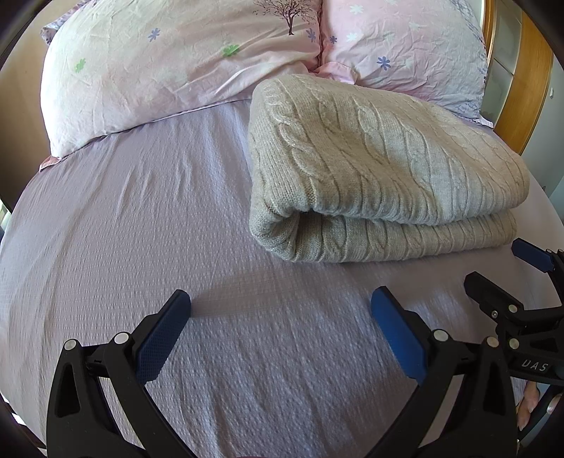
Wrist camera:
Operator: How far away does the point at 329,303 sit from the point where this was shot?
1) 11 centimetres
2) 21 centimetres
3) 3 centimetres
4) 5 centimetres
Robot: 1)
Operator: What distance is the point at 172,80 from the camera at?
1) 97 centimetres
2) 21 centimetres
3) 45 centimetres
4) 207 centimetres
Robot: 2)
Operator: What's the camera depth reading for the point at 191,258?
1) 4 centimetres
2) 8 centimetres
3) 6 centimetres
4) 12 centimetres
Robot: 4)
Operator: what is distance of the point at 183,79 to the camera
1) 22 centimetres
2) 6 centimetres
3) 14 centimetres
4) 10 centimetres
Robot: 1)
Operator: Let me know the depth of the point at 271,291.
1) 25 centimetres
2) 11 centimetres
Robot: 2)
